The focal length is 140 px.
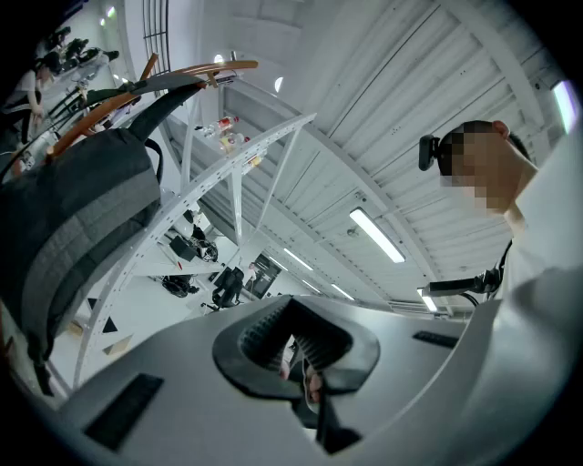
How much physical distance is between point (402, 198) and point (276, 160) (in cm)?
172.5

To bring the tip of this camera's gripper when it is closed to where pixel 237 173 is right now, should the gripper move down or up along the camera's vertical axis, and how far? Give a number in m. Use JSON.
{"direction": "up", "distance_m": 0.266}

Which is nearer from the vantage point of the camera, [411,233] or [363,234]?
[411,233]

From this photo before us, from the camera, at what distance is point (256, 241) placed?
5.30 meters

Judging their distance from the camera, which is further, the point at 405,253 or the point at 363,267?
the point at 363,267

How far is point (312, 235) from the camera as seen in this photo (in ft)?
11.24

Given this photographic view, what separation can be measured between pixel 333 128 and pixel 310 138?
31.3 centimetres

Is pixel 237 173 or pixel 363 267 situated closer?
pixel 237 173

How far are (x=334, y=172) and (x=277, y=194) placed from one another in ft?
5.14

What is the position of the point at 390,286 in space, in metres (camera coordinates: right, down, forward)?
(2.931, 1.615, 3.382)

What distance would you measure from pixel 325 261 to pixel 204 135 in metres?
4.27

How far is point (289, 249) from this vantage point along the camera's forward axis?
487.8cm

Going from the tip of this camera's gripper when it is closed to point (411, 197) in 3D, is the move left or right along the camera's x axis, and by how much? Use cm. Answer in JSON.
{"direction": "right", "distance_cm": 156.6}

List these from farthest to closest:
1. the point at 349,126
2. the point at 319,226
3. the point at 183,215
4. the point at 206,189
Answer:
the point at 319,226, the point at 349,126, the point at 183,215, the point at 206,189

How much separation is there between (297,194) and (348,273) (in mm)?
2893

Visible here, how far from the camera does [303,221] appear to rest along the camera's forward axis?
340.7 centimetres

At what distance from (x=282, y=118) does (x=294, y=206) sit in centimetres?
249.6

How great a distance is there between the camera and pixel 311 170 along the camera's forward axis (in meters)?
2.08

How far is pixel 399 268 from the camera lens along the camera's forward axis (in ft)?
8.44

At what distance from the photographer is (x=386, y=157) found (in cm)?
128.4

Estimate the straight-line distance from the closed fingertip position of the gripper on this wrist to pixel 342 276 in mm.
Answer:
4822

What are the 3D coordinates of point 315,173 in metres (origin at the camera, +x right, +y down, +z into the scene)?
(0.397, -0.939, 2.090)

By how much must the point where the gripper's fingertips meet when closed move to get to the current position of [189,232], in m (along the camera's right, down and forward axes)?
(-0.753, -0.047, 0.762)

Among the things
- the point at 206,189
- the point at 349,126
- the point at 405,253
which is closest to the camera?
the point at 206,189

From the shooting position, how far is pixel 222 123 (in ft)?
1.62

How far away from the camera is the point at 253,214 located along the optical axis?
193.3cm

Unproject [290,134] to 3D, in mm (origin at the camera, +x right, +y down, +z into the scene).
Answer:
(-4, -510, 629)
